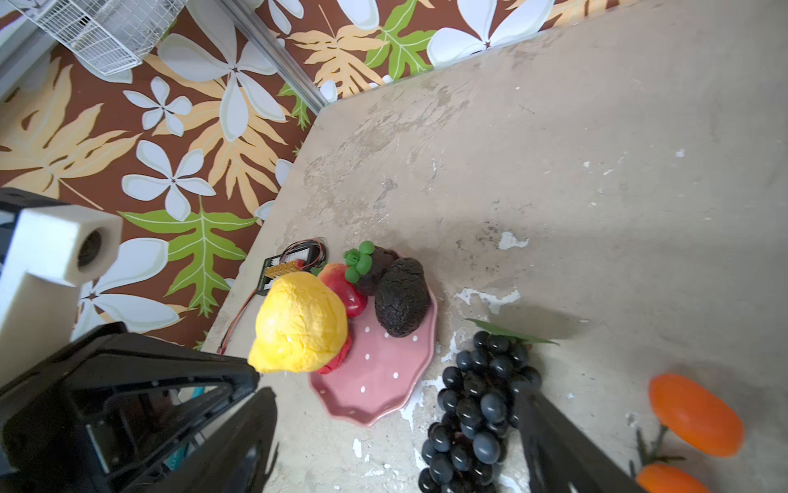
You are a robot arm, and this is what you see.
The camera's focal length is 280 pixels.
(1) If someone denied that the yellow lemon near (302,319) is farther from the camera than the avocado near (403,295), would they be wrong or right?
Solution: right
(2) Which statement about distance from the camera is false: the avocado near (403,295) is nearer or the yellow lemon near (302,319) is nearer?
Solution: the avocado is nearer
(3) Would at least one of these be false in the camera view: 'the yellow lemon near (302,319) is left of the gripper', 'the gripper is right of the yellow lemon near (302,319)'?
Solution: no
